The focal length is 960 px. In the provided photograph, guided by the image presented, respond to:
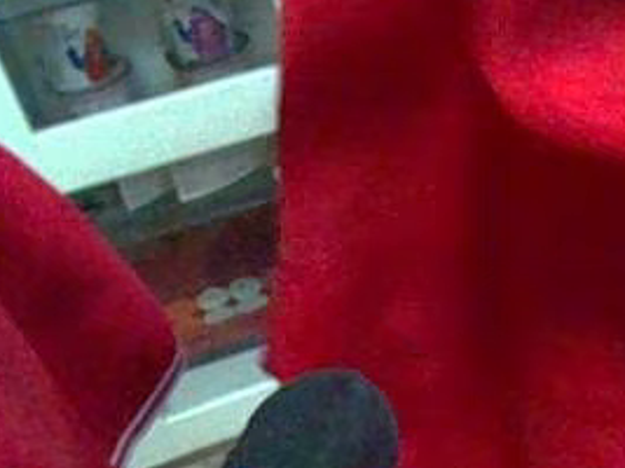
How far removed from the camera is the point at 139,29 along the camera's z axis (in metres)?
0.910

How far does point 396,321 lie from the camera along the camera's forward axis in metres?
0.272

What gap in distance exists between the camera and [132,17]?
90.8cm

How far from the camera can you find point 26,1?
2.883ft

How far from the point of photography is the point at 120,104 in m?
0.914

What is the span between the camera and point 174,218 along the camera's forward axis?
100.2 cm

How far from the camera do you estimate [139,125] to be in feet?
3.025
